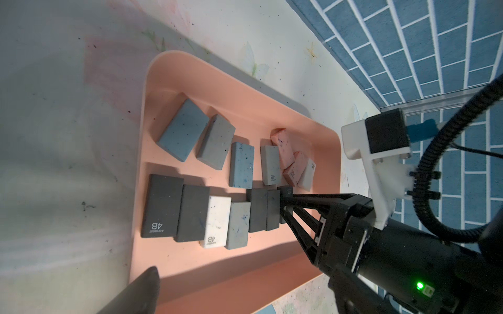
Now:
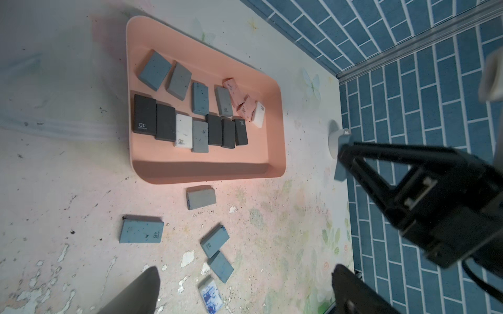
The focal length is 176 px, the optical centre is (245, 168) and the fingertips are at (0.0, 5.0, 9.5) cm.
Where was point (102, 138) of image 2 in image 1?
[79, 257]
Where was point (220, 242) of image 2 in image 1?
out of view
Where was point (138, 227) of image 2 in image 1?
out of view
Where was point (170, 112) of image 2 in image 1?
[202, 196]
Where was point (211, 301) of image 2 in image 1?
out of view
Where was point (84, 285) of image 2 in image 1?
out of view
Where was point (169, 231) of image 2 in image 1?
out of view
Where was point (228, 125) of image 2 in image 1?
[273, 198]
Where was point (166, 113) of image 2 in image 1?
[196, 200]
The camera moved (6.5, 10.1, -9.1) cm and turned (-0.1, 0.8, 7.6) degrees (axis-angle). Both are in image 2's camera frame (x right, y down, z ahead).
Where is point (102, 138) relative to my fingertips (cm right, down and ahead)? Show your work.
Match in image 1: (79, 257)
Lens distortion: small
Without the rotation = (79, 257) rotated by (0.1, -0.8, -7.6) degrees = (88, 279)
Shift in y = 279 - 138 = 141 px
Pixels from centre = 279 - 168 = 111 px
Depth = (focal length · move down - pixels from centre · move ahead) / shift = (176 · 10.1 - 111 · (-9.1)) / 141 = (1777.6 - (-1010.1)) / 141 = 2787.7 / 141 = 19.8 cm
Right of the camera ≈ -16.1 cm
Down from the camera ≈ -3.2 cm
Offset = (right, down, depth) - fingertips = (-16.1, -3.2, 19.8) - (0.0, 5.0, 9.5) = (-16.1, -8.2, 10.3) cm
Between the fingers? no
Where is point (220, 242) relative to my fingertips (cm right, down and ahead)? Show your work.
Match in image 1: out of view, so can't triangulate
Depth by eye ≈ 28.6 cm
Right of the camera ≈ -4.0 cm
Down from the camera ≈ 11.2 cm
Offset = (right, down, depth) - fingertips = (-4.0, 11.2, 28.6) - (0.0, 5.0, 9.5) = (-4.0, 6.2, 19.1) cm
Between the fingers? no
